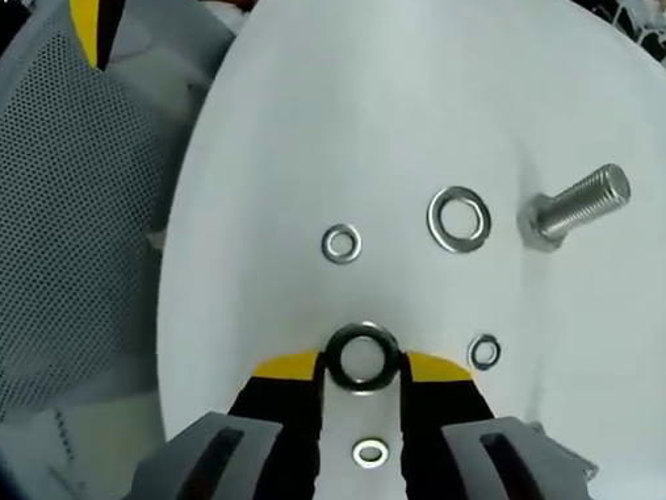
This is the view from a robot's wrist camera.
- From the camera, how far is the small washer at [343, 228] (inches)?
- About 5.4 in from the camera.
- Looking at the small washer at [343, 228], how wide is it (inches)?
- Something like 0.7 in.
